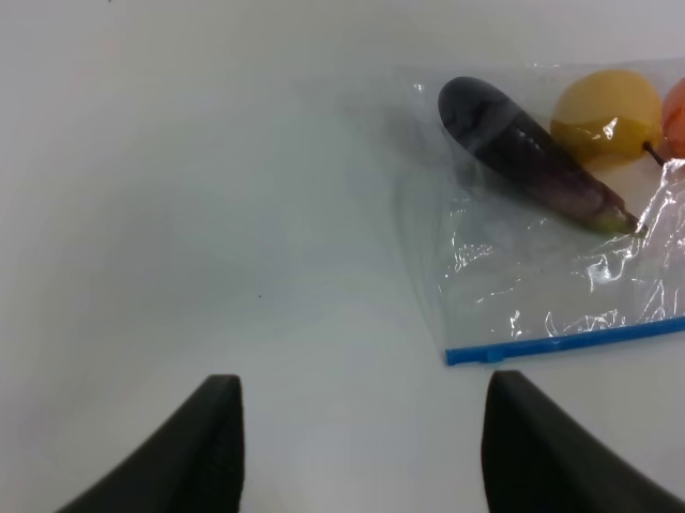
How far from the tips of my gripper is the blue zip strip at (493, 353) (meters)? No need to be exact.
Close to 0.23 m.
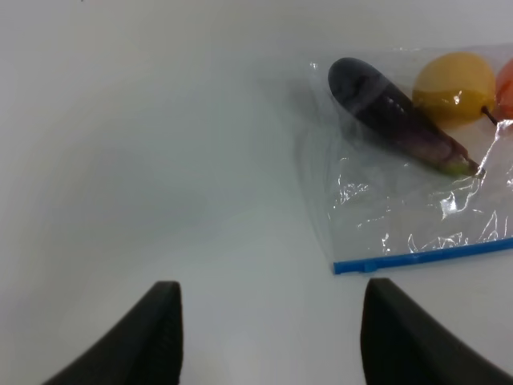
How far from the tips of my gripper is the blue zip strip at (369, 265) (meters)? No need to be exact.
Close to 0.23 m.
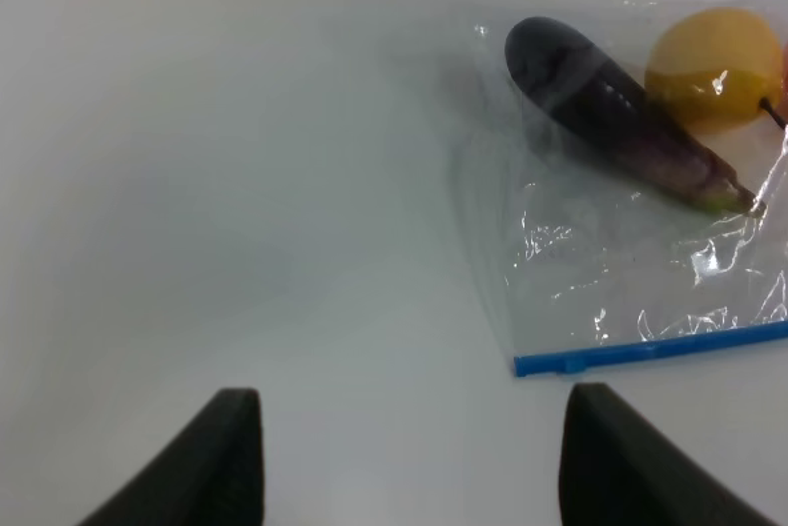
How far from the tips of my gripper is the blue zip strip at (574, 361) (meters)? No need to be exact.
Close to 0.23 m.
